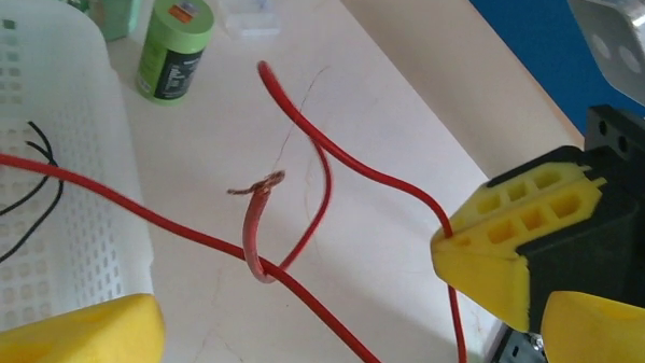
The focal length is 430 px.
Best lateral move for the gripper to clear the white basket seen at column 89, row 254: right.
The position of the small green cylinder seen at column 180, row 26, relative to the white basket seen at column 89, row 254 in the camera's left/right, up/down and forward/back directions, is 2.7 cm right, 16.8 cm up and 7.9 cm forward.
